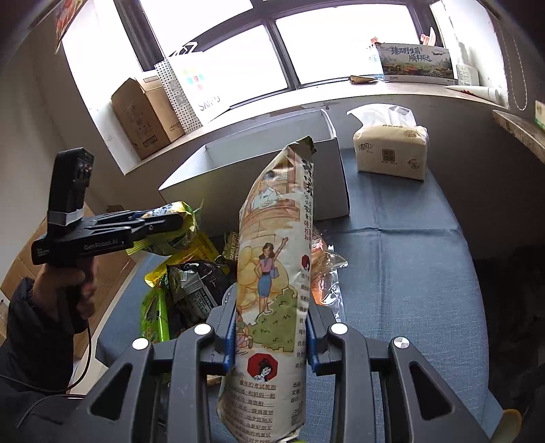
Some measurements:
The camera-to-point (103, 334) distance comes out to 10.9 inches.
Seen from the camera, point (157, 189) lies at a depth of 31.7 inches.
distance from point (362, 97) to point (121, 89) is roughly 38.0 inches
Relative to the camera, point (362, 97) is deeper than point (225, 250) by 3.6 inches.
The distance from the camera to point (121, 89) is 23.2 inches.
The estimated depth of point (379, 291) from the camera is 7.7 inches.
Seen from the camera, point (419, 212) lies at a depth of 9.7 inches.
